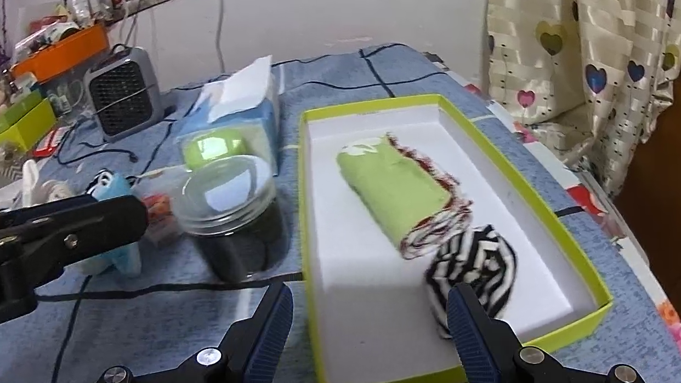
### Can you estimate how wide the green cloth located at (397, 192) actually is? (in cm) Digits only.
4.4

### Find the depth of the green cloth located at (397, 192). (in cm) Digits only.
21.4

